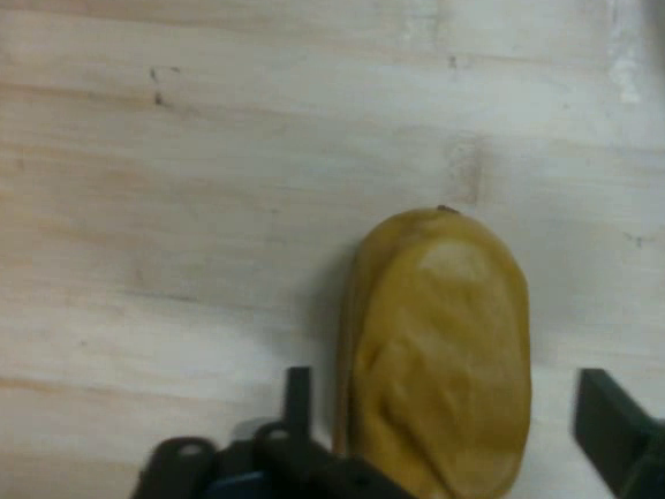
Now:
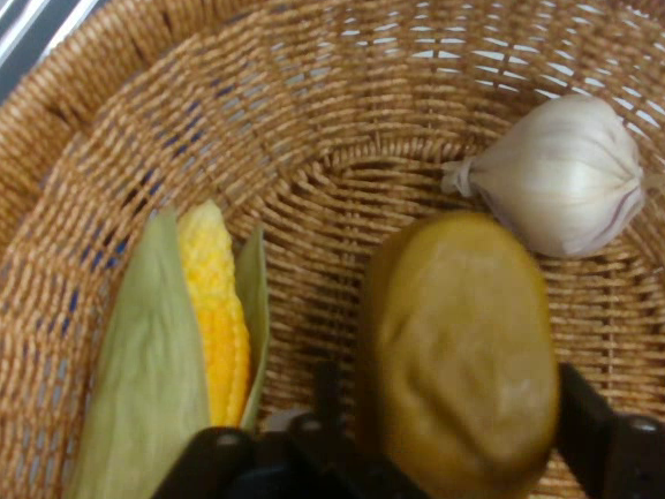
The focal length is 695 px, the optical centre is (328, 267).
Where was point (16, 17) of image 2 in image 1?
out of view
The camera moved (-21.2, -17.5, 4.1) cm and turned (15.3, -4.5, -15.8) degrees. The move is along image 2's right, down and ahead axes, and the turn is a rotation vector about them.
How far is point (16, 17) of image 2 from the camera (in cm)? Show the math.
Same point in image 1: out of view, so can't triangulate
Depth ≈ 28.6 cm
